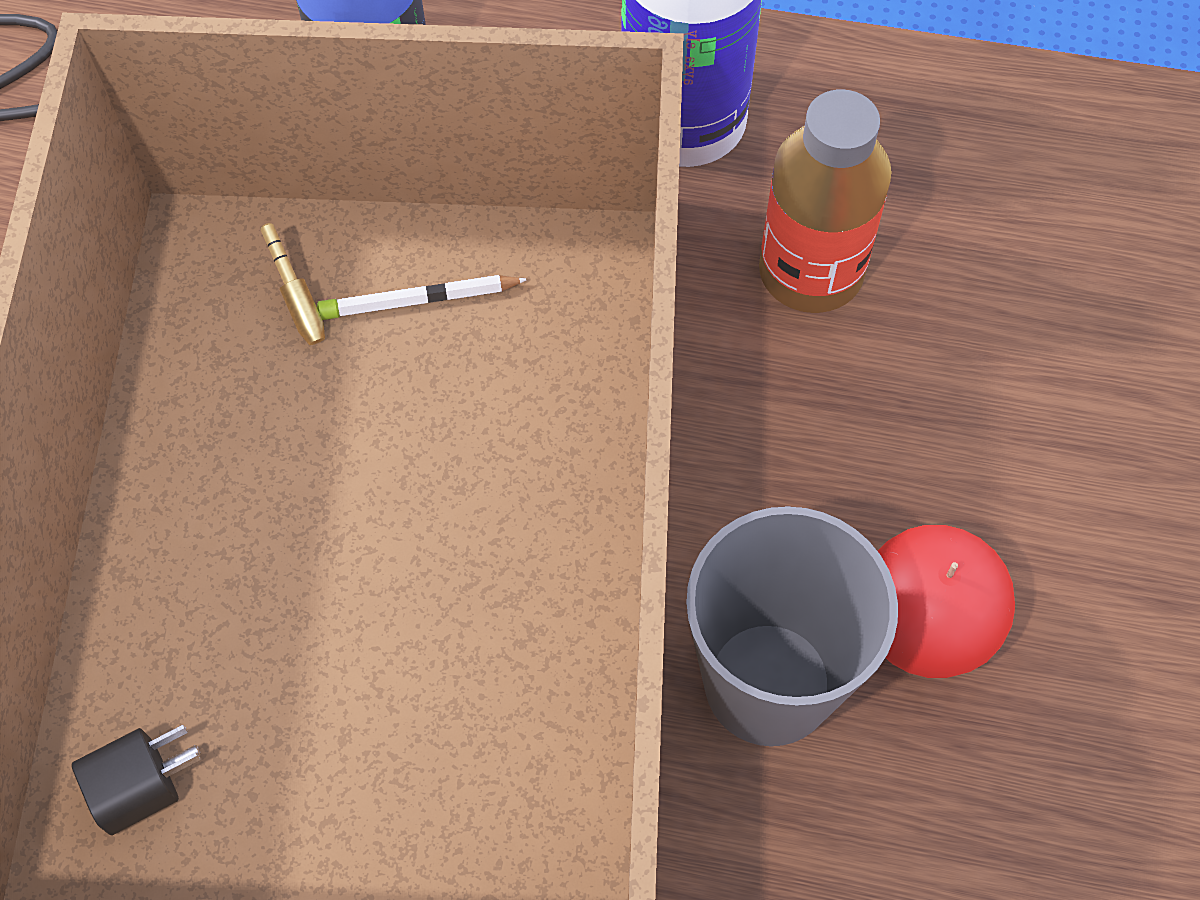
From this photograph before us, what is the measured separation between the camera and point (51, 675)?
65.9 cm

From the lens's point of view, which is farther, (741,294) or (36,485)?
(741,294)

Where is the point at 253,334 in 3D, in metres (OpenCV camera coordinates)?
(-0.160, -0.053, 0.730)

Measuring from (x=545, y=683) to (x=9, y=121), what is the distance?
39.8 centimetres

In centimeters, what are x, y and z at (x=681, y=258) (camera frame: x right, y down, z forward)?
(3.9, -9.1, 75.0)

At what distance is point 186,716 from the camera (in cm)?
65.0

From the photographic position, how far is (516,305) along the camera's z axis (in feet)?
2.414

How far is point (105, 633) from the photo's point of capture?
666mm

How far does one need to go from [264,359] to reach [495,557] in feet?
0.479

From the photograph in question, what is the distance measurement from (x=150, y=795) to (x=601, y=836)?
0.176 meters

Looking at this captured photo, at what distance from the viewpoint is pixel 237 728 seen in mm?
648

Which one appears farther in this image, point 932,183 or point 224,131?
point 932,183

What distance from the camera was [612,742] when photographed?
645 mm

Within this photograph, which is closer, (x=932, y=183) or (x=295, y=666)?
(x=295, y=666)

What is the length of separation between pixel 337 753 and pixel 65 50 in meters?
0.310

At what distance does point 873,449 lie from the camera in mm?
705

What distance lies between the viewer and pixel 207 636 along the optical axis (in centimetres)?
66.6
